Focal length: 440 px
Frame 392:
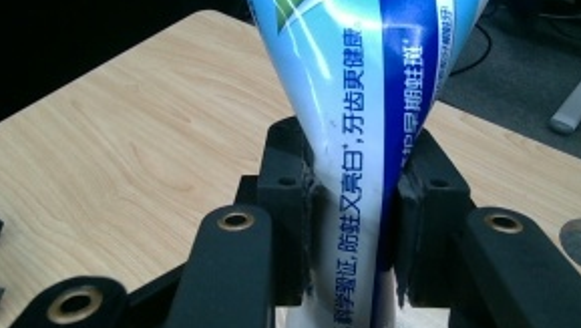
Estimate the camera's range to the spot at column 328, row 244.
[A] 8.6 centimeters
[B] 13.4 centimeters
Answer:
A
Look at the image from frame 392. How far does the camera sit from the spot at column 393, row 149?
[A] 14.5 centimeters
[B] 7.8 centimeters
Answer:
B
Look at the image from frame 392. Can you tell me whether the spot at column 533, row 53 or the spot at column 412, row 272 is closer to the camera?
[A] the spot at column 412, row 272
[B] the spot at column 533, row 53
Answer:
A
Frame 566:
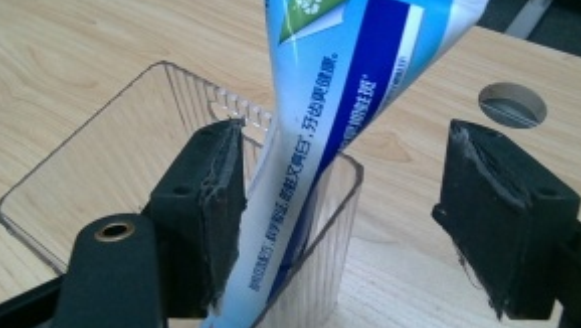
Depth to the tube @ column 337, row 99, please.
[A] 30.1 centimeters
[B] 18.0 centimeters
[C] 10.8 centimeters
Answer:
C
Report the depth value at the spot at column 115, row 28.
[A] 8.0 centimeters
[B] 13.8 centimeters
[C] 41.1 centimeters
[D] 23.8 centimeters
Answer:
C
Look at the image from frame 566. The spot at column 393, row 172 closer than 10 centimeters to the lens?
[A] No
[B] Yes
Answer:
A
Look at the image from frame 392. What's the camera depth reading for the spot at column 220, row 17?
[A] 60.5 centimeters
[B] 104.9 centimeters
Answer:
A
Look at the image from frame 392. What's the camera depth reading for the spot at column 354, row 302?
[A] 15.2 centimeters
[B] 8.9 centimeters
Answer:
B
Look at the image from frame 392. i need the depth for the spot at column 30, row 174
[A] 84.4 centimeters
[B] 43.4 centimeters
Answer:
B
